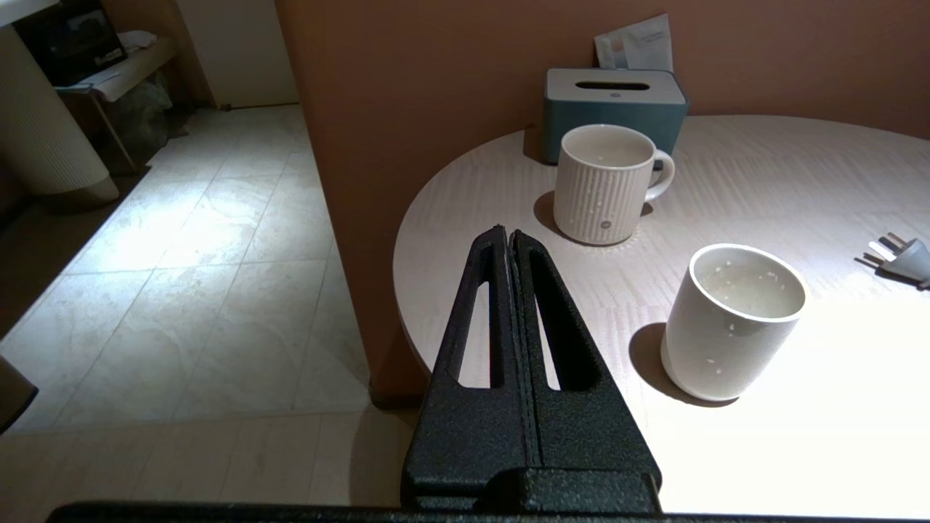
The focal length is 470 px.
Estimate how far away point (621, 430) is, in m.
0.078
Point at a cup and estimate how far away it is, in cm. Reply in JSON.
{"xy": [733, 319], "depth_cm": 29.4}
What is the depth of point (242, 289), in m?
1.489
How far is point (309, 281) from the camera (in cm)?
151.2
